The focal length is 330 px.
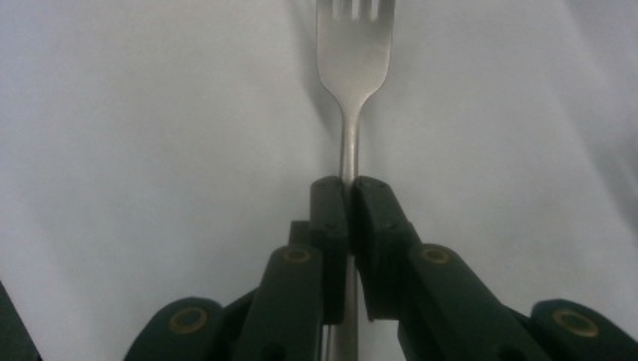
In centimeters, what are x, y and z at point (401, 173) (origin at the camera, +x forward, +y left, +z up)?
(12.2, -3.1, 0.3)

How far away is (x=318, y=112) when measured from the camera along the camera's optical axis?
12.1 cm

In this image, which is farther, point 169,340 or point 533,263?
point 533,263

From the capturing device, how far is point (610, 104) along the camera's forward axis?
0.406ft

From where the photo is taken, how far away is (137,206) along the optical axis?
119mm

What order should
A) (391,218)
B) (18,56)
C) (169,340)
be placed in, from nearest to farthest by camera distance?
(169,340), (391,218), (18,56)

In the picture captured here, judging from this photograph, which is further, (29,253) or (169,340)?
(29,253)

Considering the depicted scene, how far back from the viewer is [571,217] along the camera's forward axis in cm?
12.4

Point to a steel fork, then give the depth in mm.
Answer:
[354,51], 94 mm

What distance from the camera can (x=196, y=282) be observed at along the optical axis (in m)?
0.120

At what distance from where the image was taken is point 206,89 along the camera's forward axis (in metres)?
0.120

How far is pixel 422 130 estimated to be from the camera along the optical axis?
122mm

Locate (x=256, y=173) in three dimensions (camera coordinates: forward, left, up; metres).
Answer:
(0.121, 0.023, 0.003)

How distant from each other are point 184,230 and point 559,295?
14.4cm

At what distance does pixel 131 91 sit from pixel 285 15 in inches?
2.47

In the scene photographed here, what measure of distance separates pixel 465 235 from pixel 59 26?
168mm

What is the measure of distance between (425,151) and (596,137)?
67 mm

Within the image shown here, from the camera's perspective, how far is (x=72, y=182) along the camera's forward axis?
119 millimetres
